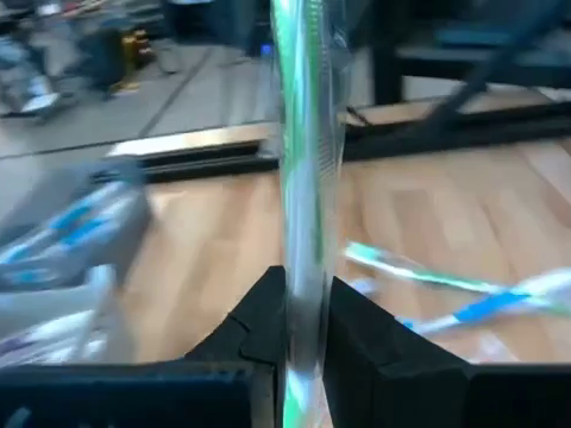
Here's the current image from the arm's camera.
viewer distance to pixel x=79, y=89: 389.4 cm
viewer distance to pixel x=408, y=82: 76.8 cm
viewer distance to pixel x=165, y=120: 312.4 cm
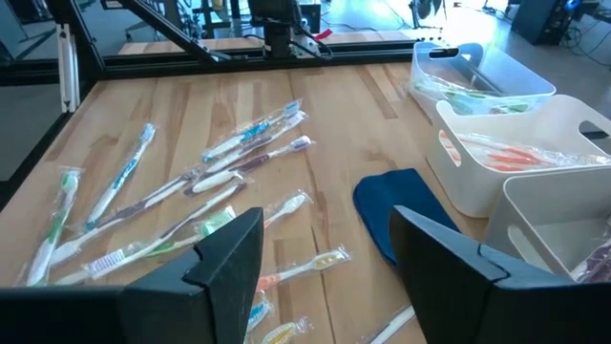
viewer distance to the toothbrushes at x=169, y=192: 38.6 cm
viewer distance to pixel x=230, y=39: 74.6 cm
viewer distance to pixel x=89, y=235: 33.0 cm
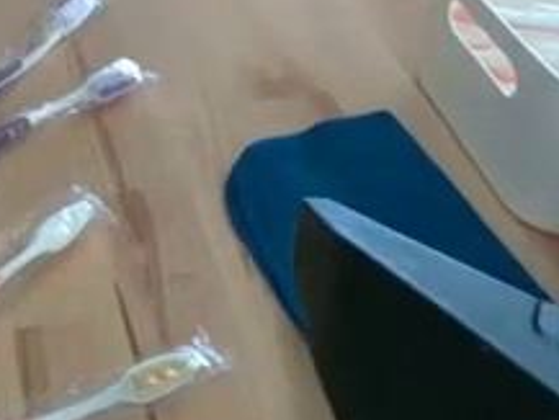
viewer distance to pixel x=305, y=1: 50.2 cm
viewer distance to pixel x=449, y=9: 40.3 cm
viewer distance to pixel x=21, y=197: 37.2 cm
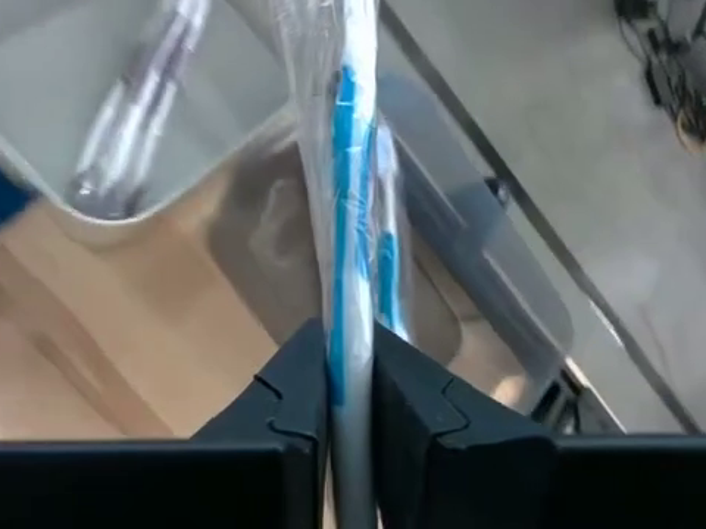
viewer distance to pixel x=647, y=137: 227.9 cm
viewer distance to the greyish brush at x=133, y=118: 24.6 cm
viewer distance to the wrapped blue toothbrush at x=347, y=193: 8.3 cm
